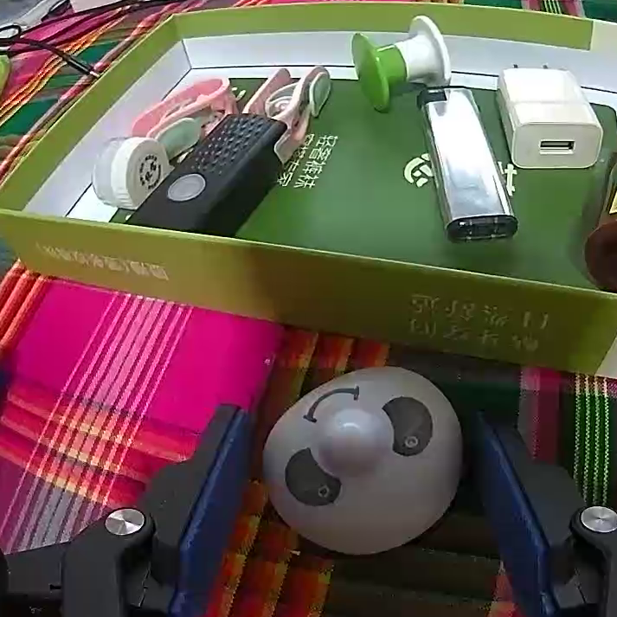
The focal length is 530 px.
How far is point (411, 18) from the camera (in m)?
0.208
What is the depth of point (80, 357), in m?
0.153
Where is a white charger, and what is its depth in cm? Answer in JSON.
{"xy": [550, 119], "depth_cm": 16.5}
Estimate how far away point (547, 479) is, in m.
0.087
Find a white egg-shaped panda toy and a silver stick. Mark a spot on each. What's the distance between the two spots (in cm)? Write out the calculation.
White egg-shaped panda toy: at (364, 470), depth ≈ 10.2 cm
Silver stick: at (468, 176), depth ≈ 16.6 cm
Gap in the image plane ≈ 7.9 cm
Depth gap = 16.6 - 10.2 = 6.4 cm
Total distance = √(gap in the image plane² + depth gap²) = √(7.9² + 6.4²) = 10.2 cm
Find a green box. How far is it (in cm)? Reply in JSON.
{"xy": [325, 301], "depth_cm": 13.5}
